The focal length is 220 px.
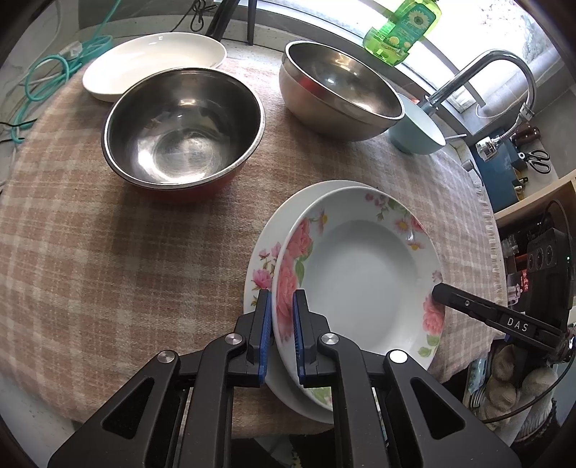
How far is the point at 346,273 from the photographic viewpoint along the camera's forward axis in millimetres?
174

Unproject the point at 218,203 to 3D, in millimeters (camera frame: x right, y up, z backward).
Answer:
(-51, 27, -167)

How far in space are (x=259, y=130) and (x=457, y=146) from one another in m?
0.738

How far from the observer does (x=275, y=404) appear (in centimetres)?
13.5

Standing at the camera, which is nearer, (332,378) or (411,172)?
(332,378)

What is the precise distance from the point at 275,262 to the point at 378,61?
0.507 meters

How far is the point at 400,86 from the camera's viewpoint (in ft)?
1.275

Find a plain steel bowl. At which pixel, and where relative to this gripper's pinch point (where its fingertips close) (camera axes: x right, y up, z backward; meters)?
(338,86), offset (0.069, 0.227, -0.095)

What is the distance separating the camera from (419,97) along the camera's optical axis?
403mm

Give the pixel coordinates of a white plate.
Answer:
(155, 61)

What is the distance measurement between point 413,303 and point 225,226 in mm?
185

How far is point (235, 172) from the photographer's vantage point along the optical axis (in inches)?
5.04

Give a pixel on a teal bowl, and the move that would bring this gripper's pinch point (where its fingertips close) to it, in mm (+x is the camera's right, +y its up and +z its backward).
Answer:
(417, 130), offset (176, 177, -96)

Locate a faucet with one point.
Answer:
(471, 71)

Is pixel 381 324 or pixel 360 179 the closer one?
pixel 381 324

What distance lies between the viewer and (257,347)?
7.4cm

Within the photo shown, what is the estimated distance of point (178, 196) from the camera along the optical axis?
0.116 meters

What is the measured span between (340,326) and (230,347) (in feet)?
0.365

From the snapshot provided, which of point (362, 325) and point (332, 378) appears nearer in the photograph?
point (332, 378)

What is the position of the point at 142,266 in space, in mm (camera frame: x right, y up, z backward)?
(-100, -19, -133)

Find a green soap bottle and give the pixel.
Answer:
(403,28)

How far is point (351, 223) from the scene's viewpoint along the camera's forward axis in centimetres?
17.5

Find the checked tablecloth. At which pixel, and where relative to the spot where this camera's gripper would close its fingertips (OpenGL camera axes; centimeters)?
(126, 252), offset (-11.4, 2.5, 0.0)
